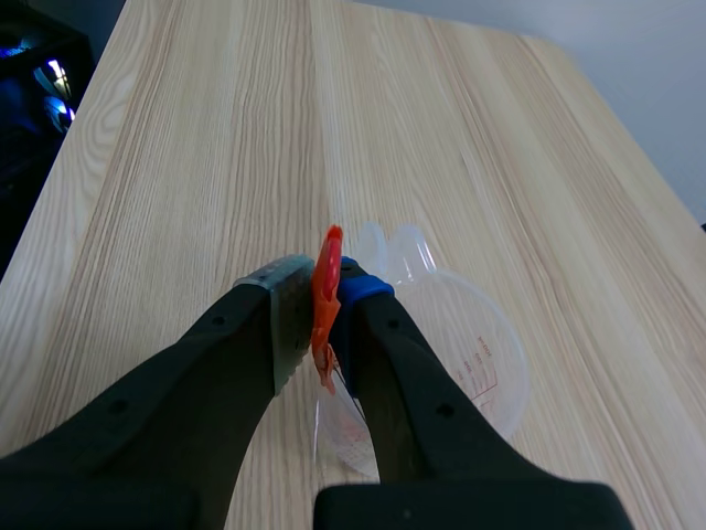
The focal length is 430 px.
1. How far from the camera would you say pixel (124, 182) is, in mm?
313 mm
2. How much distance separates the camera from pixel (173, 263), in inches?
11.1 in
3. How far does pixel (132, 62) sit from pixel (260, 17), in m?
0.172 m
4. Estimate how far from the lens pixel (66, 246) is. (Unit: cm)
27.3 cm
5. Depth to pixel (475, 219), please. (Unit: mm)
373 mm
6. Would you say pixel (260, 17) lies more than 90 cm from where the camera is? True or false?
false
